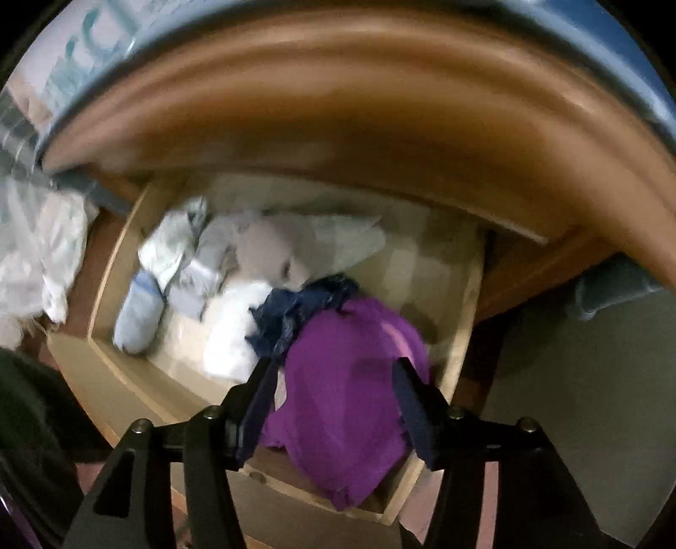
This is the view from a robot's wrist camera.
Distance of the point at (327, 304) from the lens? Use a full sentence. The range from the camera to the point at (327, 304) is 17.8 cm.
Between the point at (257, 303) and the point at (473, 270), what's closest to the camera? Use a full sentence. Weighing the point at (257, 303) against the point at (473, 270) for camera distance, the nearer is the point at (473, 270).
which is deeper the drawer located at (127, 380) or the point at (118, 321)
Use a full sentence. Of the drawer located at (127, 380) and the point at (118, 321), the one with the larger depth is the point at (118, 321).
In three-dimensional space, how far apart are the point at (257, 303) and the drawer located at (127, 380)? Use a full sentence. From the point at (257, 303) to the drawer located at (127, 380) it is 15.4 cm.
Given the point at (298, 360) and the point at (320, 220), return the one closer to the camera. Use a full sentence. Of the two, the point at (298, 360) and the point at (320, 220), the one nearest the camera is the point at (298, 360).
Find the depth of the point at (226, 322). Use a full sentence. Judging by eye, the point at (226, 322) is 19.8 cm from the camera.
